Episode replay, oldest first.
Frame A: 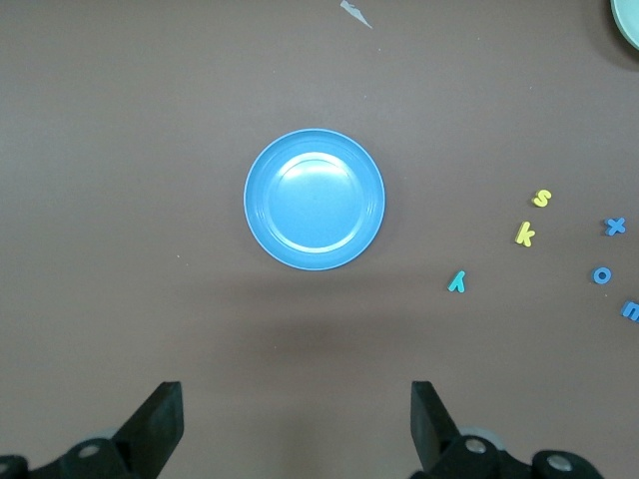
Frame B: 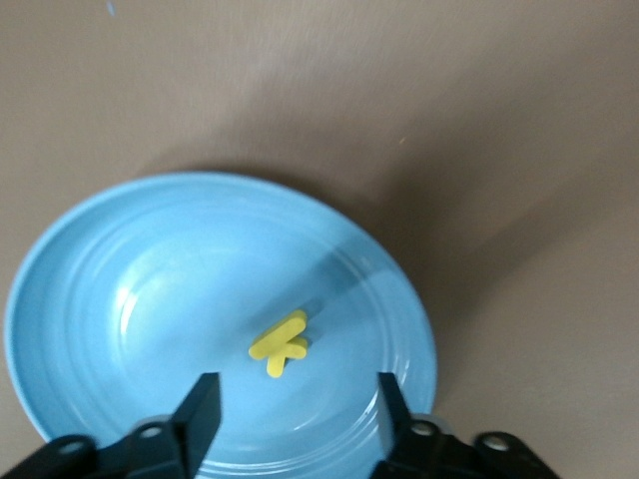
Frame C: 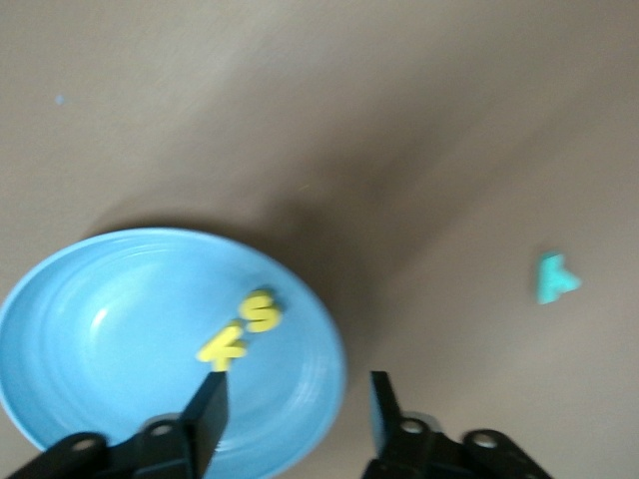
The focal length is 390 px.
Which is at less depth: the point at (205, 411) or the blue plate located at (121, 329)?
The point at (205, 411).

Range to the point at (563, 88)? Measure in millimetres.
209 mm.

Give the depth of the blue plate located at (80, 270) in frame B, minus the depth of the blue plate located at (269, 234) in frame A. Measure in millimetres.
-382 mm.

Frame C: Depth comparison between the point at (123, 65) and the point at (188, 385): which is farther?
The point at (188, 385).

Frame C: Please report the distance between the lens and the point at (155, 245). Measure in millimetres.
209 mm.

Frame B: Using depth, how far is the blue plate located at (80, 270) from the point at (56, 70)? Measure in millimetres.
86 mm.

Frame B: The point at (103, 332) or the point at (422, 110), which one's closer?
The point at (422, 110).

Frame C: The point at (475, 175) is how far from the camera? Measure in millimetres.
223 mm.

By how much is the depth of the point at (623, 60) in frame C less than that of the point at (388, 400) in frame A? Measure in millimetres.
397 mm.

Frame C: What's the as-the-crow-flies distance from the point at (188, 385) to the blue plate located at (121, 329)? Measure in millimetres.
56 mm.

